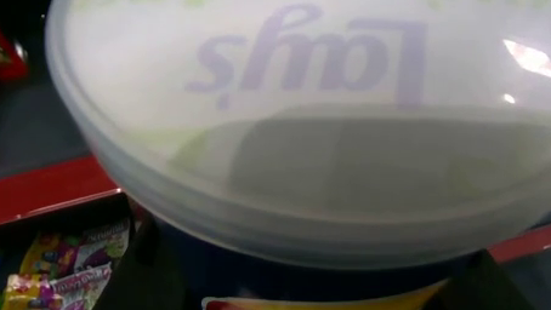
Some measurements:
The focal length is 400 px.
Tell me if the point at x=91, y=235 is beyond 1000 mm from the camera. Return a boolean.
False
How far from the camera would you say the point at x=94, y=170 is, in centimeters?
33.2
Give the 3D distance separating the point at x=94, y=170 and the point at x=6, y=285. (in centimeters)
57.3
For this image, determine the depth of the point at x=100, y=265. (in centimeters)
70.7
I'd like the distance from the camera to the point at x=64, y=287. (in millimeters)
677
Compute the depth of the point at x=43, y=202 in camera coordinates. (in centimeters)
33.8
